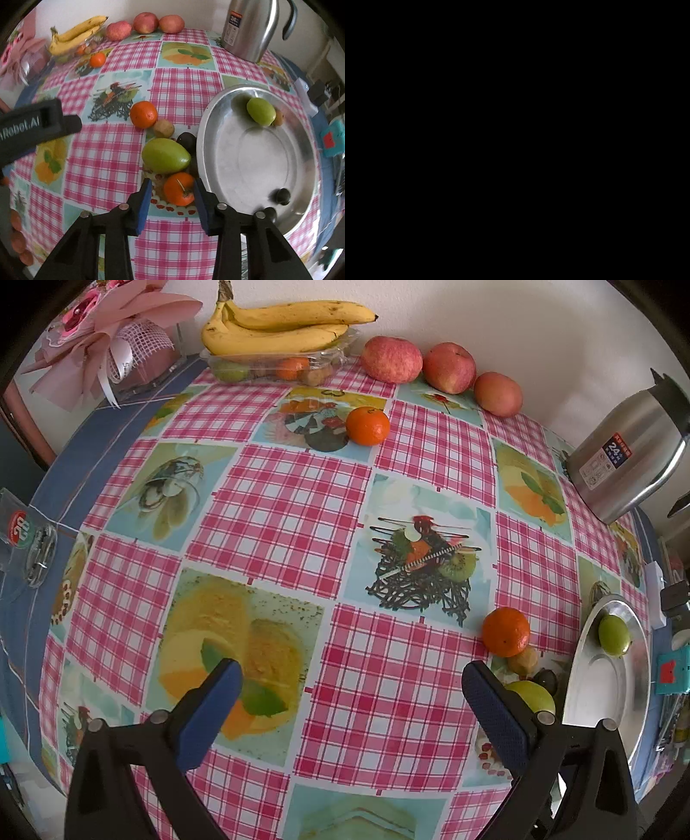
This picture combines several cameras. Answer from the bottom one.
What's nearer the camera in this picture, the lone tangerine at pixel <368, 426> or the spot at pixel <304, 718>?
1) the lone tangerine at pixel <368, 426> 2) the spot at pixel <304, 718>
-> 2
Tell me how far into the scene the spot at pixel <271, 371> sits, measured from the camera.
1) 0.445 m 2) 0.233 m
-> 2
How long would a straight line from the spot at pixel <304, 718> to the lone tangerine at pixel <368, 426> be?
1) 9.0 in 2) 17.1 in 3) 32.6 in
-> 1
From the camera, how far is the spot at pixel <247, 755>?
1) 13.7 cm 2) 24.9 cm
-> 1
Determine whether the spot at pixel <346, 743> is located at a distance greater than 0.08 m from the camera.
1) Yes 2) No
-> 1
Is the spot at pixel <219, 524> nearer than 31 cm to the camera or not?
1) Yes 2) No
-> 1
